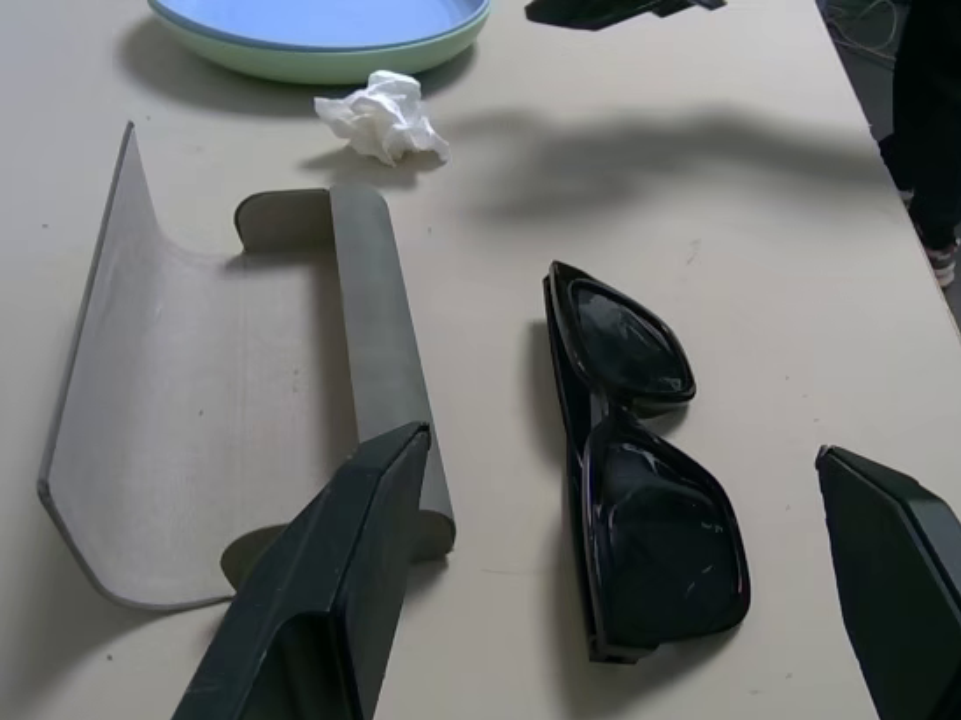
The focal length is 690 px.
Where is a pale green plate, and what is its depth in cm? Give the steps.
Location: (263, 58)
Opposite edges: (181, 42), (472, 42)
Size in the image = 472 - 181 = 291 px
Physical size ≈ 15.3 cm
Depth = focal length × physical size / size in the image = 690 × 15.3 / 291 = 36.3 cm
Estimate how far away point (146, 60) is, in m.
0.376
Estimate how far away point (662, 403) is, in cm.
22.8
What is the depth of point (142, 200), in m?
0.232
